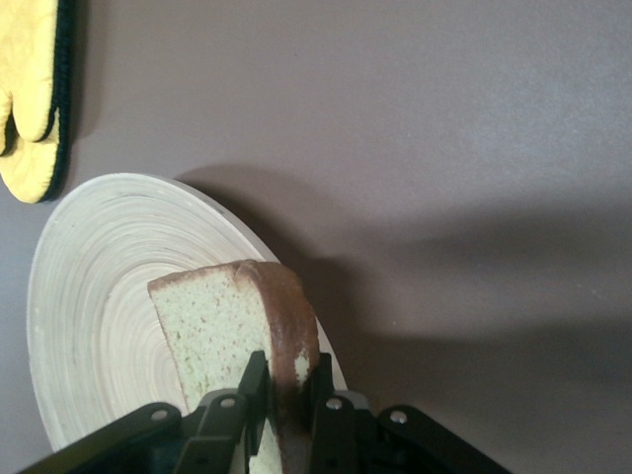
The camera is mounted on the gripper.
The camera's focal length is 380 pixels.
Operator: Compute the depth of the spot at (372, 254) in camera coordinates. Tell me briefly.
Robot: The spot at (372, 254) lies at roughly 0.196m from the camera.
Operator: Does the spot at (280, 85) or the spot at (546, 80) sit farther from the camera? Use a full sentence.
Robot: As for the spot at (280, 85) and the spot at (546, 80), the farther away is the spot at (280, 85).
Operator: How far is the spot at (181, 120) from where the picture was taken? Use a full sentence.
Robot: The z-distance from the camera to the spot at (181, 120) is 0.252m.
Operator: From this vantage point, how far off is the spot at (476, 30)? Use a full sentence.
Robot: The photo places the spot at (476, 30) at a depth of 0.160m.
